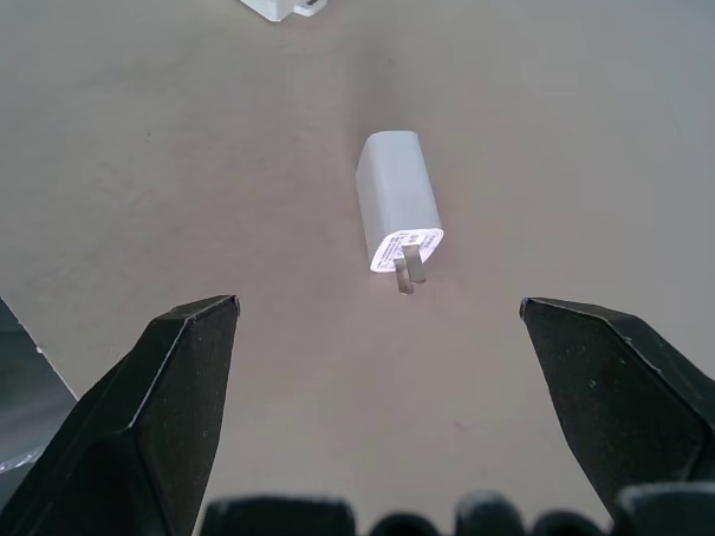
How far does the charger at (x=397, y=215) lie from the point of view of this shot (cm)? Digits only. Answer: 18.4
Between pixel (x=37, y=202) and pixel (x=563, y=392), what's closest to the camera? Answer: pixel (x=563, y=392)
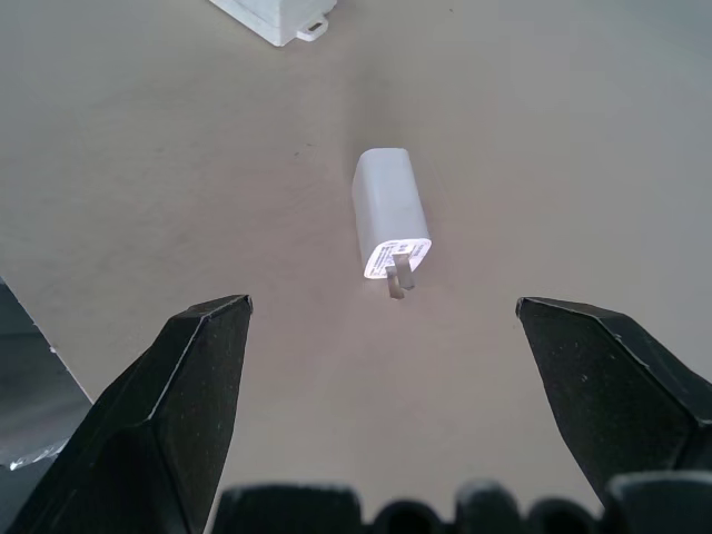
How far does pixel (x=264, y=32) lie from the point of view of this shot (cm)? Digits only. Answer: 25.4
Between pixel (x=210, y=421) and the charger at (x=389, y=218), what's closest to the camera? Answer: pixel (x=210, y=421)
